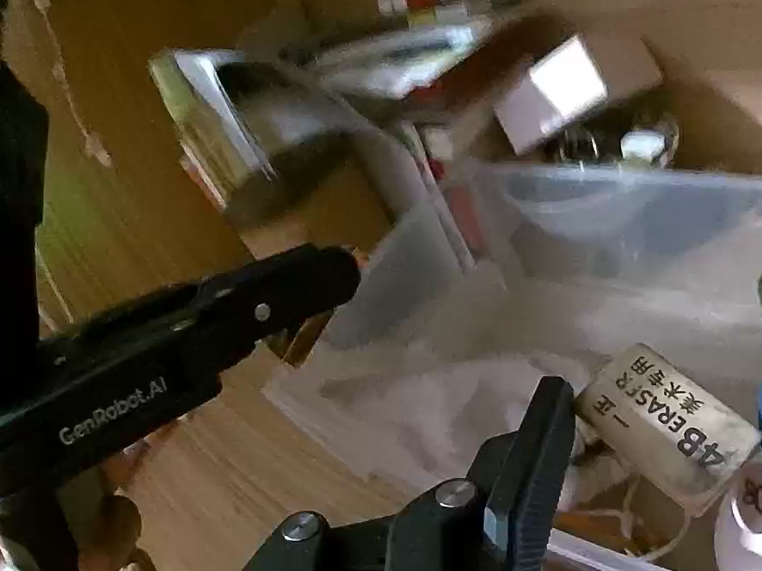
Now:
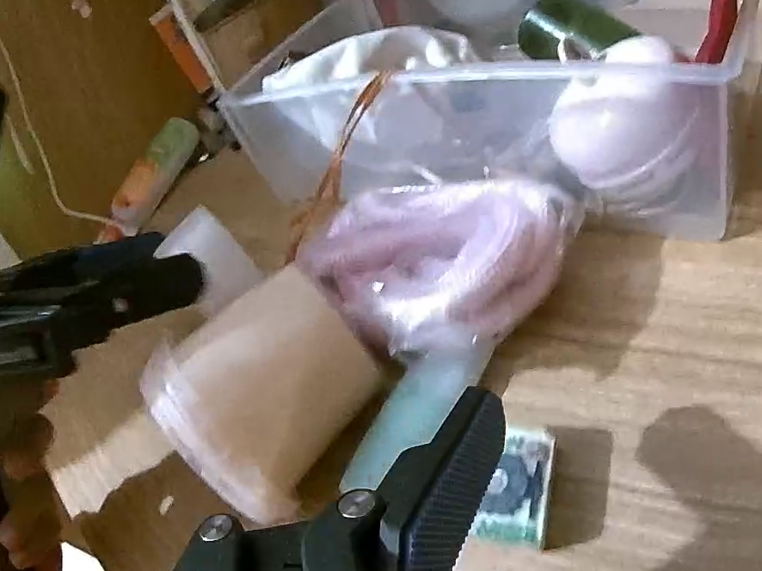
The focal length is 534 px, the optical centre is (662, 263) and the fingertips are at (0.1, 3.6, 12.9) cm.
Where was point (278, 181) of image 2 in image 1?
[339, 459]
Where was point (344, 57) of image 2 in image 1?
[431, 410]
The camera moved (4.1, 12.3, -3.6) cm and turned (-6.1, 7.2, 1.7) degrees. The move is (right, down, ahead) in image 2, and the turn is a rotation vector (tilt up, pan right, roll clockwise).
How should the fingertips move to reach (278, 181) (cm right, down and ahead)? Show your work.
Same point in image 1: (339, 459)
Lens distortion: too large to triangulate
Estimated depth ≈ 23.6 cm
Right of the camera ≈ -21.2 cm
Down from the camera ≈ -4.5 cm
From the fingertips = (right, down, depth) - fingertips = (-21.2, -4.5, 23.6) - (0.1, 3.6, 12.9) = (-21.3, -8.1, 10.7) cm
If I closed now, would that point be between the fingertips? no
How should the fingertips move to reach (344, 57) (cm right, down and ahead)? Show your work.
Same point in image 1: (431, 410)
Lens distortion: too large to triangulate
Estimated depth ≈ 19.0 cm
Right of the camera ≈ -13.9 cm
Down from the camera ≈ -9.0 cm
From the fingertips = (right, down, depth) - fingertips = (-13.9, -9.0, 19.0) - (0.1, 3.6, 12.9) = (-14.0, -12.6, 6.1) cm
If I closed now, would that point be between the fingertips? no
